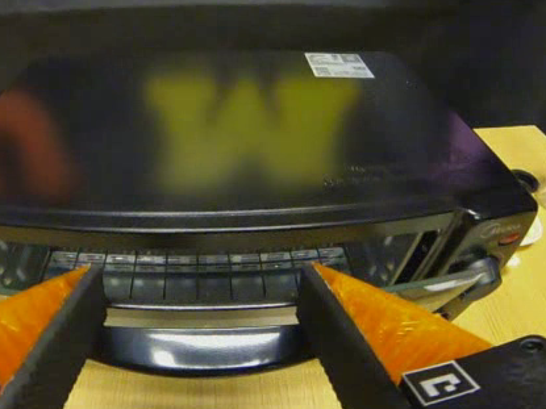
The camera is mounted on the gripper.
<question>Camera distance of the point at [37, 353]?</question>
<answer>3.5 in</answer>
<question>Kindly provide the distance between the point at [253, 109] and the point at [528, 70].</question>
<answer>24.0 in</answer>
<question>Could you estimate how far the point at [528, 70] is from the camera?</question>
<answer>23.3 in</answer>
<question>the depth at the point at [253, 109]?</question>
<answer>8.9 in</answer>
